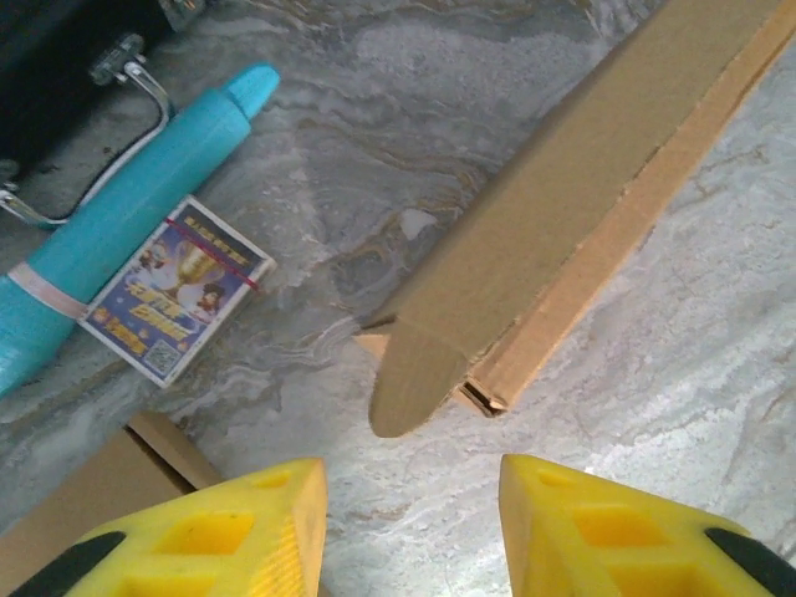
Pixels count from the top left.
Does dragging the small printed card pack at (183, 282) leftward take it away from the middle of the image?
Yes.

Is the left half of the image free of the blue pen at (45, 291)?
No.

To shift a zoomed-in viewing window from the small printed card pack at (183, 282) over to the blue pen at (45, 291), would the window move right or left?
Left.

